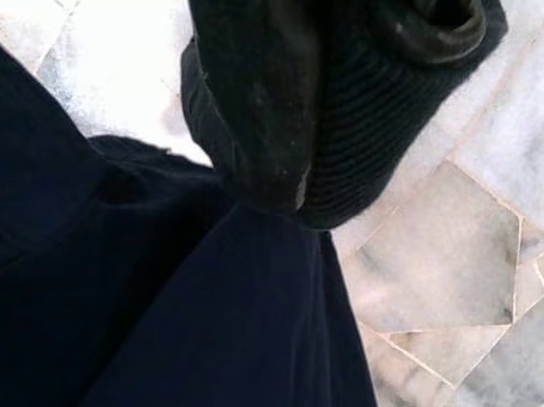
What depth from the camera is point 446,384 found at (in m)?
0.87

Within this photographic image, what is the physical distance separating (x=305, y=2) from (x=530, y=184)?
0.78m

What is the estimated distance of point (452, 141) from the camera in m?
0.72

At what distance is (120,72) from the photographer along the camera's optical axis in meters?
0.69

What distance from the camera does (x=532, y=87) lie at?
0.69 m

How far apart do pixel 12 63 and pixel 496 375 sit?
3.105ft

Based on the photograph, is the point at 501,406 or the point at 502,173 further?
the point at 501,406

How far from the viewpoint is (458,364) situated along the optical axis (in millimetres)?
850

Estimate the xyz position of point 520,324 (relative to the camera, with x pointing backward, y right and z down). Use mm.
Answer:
(-821, 442, 214)

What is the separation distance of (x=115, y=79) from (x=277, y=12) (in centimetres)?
67.1

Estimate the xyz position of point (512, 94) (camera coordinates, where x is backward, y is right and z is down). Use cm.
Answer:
(-69.5, 34.7, -15.7)

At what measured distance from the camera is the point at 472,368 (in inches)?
33.58

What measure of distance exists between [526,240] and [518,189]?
3.69 inches

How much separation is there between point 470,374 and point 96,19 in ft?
2.79

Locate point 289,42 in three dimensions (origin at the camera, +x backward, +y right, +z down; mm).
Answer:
(-74, 3, -24)

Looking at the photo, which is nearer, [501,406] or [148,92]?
[148,92]

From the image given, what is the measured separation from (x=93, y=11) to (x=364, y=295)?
59.0 cm

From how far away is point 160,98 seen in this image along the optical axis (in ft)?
2.29

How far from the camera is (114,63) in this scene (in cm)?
68.3

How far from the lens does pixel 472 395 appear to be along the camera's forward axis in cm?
87.4
